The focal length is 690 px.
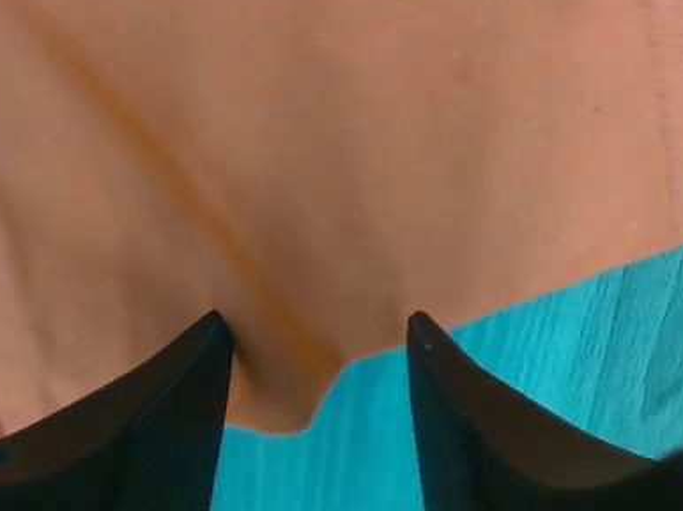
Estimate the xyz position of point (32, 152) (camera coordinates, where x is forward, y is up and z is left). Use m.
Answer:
(0.135, 0.020, 0.061)

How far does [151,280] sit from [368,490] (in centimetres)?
8.4

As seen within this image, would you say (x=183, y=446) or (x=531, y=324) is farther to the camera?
(x=531, y=324)

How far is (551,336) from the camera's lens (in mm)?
170

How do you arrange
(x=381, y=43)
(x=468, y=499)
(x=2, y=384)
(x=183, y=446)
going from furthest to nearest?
(x=2, y=384) > (x=381, y=43) > (x=183, y=446) > (x=468, y=499)

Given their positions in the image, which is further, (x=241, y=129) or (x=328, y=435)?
(x=328, y=435)

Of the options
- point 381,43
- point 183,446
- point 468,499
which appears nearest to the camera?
point 468,499

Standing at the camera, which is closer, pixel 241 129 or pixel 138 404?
pixel 138 404

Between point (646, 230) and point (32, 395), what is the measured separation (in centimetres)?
14.8

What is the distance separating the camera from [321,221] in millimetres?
149

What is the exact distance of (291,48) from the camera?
0.131 meters

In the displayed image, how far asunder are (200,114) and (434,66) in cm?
4.7

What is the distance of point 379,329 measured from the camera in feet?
0.536

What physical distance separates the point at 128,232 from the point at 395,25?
0.226 ft

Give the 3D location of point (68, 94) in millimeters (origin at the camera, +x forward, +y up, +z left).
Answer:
(131, 31, 52)

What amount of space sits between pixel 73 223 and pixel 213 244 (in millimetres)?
29

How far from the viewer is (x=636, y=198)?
6.07 inches

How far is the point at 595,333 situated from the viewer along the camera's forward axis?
0.171 metres

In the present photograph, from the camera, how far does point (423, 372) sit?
0.399 ft

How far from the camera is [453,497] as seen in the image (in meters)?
0.090

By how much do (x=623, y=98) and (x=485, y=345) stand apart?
65 millimetres

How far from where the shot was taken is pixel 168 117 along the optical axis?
0.443 feet

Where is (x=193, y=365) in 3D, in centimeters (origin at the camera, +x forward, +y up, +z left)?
(11.4, -1.8, 2.4)
